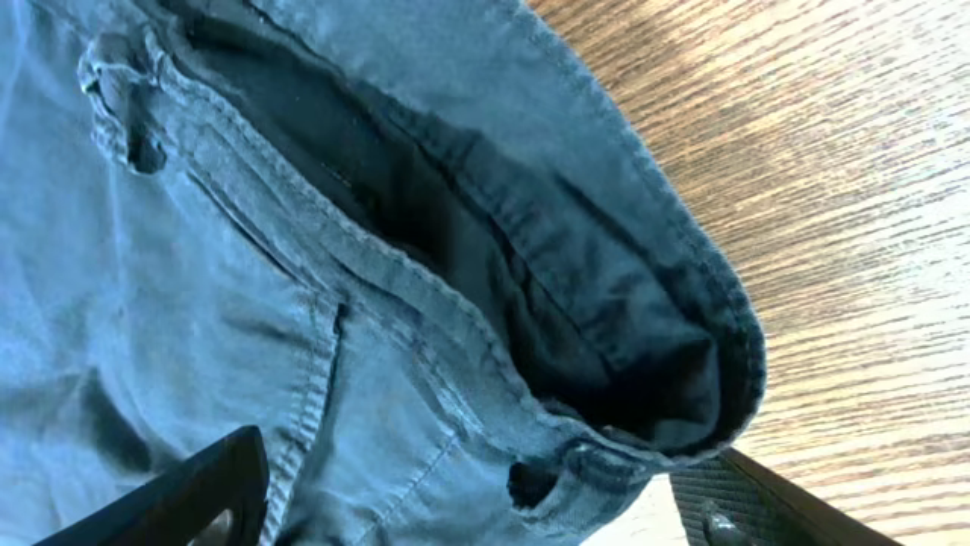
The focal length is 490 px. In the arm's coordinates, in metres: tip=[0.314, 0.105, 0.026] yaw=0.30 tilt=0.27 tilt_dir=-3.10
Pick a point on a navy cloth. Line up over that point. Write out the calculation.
Navy cloth: pixel (214, 275)
Where the gripper would land: (503, 392)
Offset right in the image ≈ -0.078 m
Offset up in the image ≈ 0.020 m
Image right, in the arm's axes = (cos(yaw), sin(yaw)) = (cos(0.30), sin(0.30)) = (0.955, 0.296)
Image up, in the arm's axes = (-sin(yaw), cos(yaw)) = (-0.296, 0.955)
Move = offset right × image right + offset up × image up = -0.078 × (0.955, 0.296) + 0.020 × (-0.296, 0.955) = (-0.080, -0.004) m
Target = tip + move = (0.314, 0.105) + (-0.080, -0.004) = (0.234, 0.101) m
Distance to move = √((-0.080)² + (-0.004)²) = 0.080 m
Lined up to begin with (within 0.02 m)? 0.080 ≥ 0.02, so no
